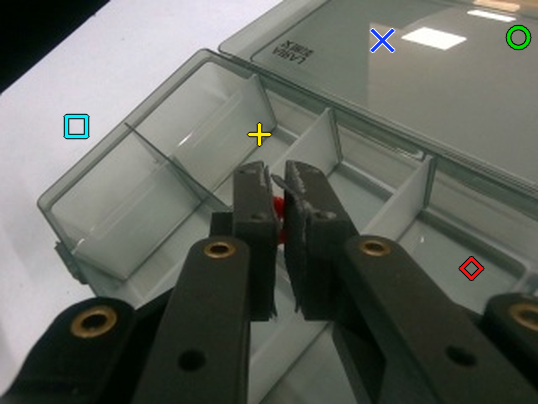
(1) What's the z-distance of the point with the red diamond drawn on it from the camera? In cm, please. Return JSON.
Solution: {"estimate_cm": 15.5}
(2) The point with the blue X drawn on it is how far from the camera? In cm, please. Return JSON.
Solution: {"estimate_cm": 23.3}
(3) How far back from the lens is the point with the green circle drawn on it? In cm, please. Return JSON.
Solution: {"estimate_cm": 20.5}
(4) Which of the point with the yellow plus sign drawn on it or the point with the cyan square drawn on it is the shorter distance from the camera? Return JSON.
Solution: {"estimate": "point with the yellow plus sign drawn on it"}
